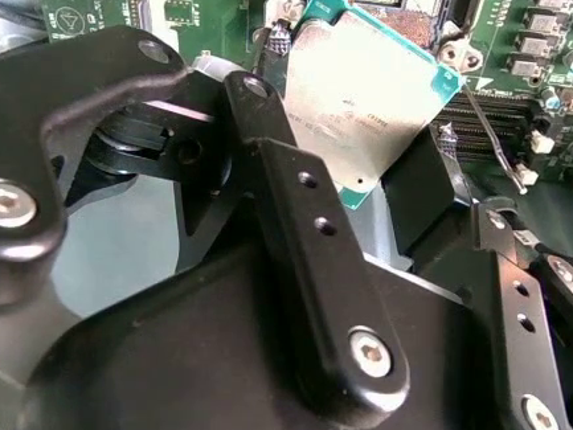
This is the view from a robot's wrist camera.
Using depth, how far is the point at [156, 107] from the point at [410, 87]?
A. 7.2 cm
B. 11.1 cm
A
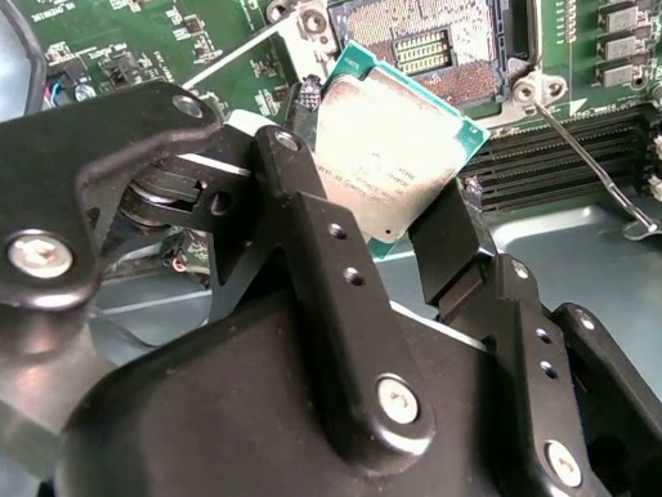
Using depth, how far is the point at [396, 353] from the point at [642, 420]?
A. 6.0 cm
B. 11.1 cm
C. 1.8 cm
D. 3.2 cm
A
